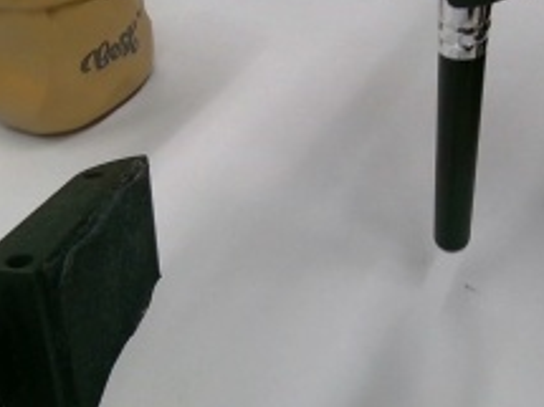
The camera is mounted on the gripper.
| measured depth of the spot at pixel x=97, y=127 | 25.6 cm |
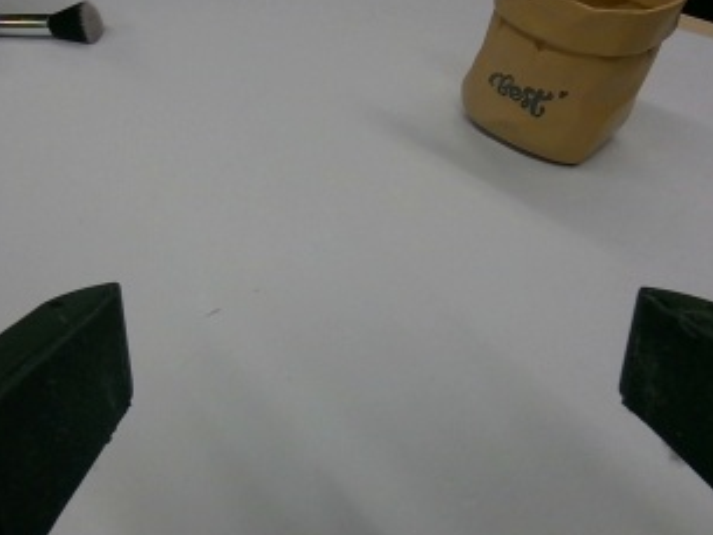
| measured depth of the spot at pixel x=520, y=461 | 16.2 cm |
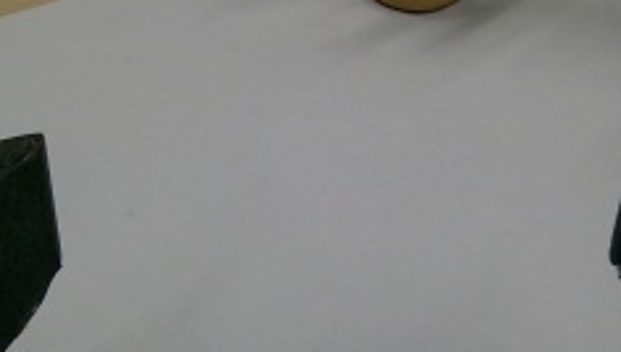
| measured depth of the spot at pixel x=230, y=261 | 22.2 cm |
